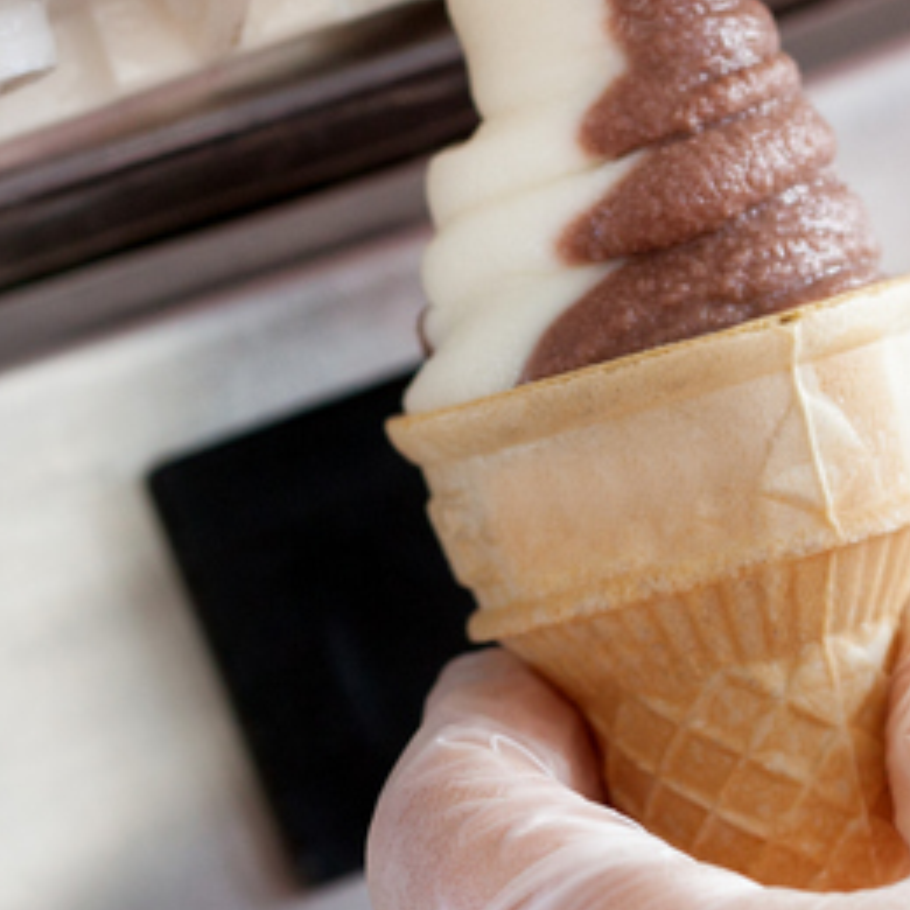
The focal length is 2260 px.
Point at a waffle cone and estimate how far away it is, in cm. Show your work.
Position in the image: (712, 572)
Edge pixels: (656, 355), (803, 887)
Size in the image = sqrt((803 - 656)^2 + (887 - 355)^2) = 552 px
Actual size: about 6.4 cm
Distance from the camera = focal length * actual size / size in the image = 2260 * 6.4 / 552 = 26.2 cm
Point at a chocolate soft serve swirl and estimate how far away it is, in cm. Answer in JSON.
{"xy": [621, 141], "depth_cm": 25.6}
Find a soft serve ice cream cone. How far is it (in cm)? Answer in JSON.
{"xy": [673, 376], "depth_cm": 25.0}
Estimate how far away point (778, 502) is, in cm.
25.5
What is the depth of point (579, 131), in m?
0.259
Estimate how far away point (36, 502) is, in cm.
34.5
